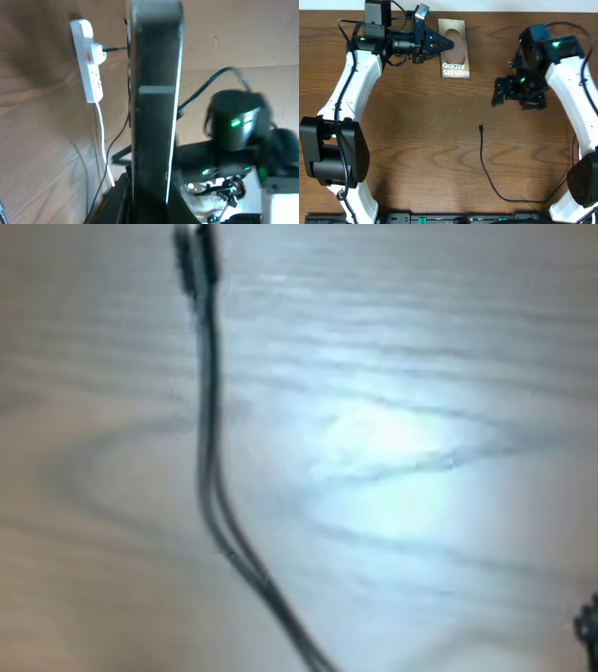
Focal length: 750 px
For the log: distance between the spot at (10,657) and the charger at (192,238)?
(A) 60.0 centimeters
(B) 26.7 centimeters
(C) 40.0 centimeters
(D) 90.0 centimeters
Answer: (B) 26.7 centimeters
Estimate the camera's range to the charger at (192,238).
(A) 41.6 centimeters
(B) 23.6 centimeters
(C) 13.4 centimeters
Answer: (B) 23.6 centimeters
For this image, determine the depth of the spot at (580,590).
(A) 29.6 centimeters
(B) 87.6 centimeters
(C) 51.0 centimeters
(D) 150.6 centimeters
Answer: (A) 29.6 centimeters
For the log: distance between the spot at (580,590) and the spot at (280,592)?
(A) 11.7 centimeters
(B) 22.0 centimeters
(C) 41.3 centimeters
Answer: (A) 11.7 centimeters
